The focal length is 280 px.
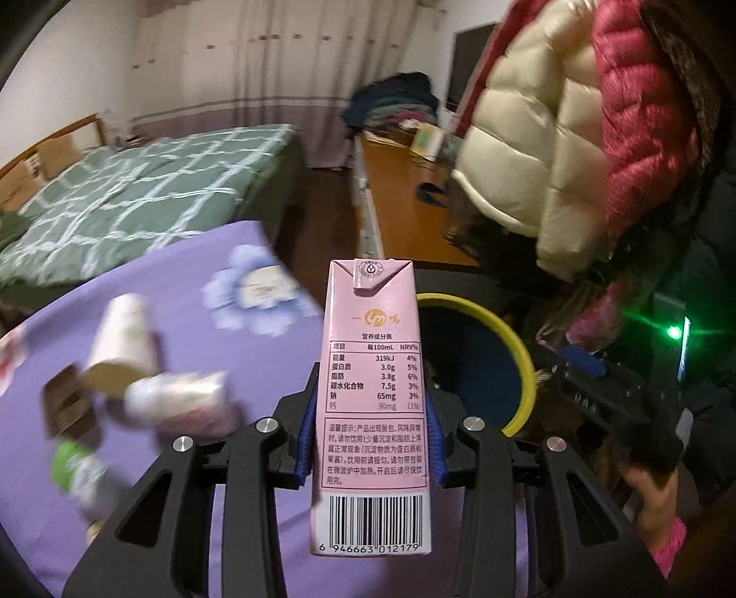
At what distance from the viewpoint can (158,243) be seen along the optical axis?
0.59 metres

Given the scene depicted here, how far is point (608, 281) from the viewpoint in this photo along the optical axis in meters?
0.33

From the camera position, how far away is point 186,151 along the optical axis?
1.26 m

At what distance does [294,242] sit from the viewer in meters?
1.76

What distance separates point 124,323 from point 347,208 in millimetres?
2150

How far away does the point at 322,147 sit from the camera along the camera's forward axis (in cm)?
253.4

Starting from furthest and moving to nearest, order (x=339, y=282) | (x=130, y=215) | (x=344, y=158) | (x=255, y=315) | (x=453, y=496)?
(x=344, y=158) > (x=130, y=215) > (x=255, y=315) > (x=453, y=496) > (x=339, y=282)

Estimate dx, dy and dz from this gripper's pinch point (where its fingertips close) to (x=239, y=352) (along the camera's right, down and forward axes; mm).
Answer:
(-120, 12, 118)

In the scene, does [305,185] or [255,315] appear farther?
[305,185]

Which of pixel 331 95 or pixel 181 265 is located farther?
pixel 331 95

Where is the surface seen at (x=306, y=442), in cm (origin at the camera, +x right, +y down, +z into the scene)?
(-1.7, 4.1, 7.5)

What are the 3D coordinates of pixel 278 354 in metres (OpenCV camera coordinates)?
(-0.081, 0.048, 0.254)

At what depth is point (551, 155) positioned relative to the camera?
0.987ft

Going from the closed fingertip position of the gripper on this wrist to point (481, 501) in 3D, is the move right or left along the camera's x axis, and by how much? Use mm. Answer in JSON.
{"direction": "right", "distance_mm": 26}

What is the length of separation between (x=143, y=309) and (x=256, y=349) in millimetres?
126

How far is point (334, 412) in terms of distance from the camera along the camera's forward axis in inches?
3.60

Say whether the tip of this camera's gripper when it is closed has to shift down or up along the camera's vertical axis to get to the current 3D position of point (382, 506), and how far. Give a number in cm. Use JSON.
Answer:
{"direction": "down", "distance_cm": 2.9}

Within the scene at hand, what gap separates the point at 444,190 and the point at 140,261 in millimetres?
1079

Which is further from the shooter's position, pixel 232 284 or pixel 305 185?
pixel 305 185

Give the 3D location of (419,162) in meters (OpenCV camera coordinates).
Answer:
(0.299, -0.770, 1.399)

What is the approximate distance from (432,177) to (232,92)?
240.3cm

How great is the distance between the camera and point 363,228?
3.731 feet

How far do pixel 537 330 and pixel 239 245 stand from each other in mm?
643

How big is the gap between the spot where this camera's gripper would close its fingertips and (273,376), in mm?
138

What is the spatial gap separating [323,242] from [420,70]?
2060mm

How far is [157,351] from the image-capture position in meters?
0.23

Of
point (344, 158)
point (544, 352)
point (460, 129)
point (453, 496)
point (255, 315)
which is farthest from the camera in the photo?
point (344, 158)
